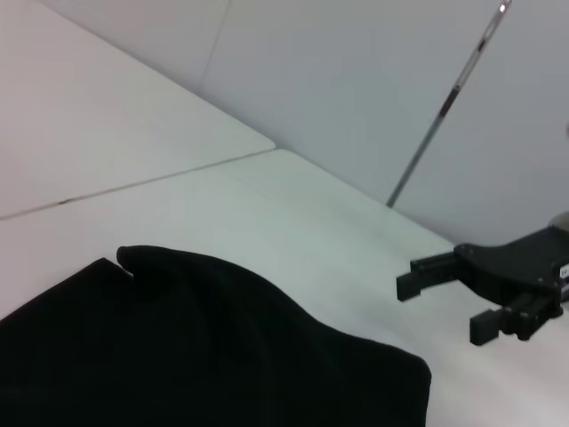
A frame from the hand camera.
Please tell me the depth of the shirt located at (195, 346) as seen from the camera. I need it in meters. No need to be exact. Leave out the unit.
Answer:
0.37
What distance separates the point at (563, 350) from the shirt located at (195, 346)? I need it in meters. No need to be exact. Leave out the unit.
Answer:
0.46
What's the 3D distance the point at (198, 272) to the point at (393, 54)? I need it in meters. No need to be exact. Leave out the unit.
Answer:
0.50
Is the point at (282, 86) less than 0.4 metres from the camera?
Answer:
No.
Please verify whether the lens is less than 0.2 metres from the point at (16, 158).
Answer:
No.
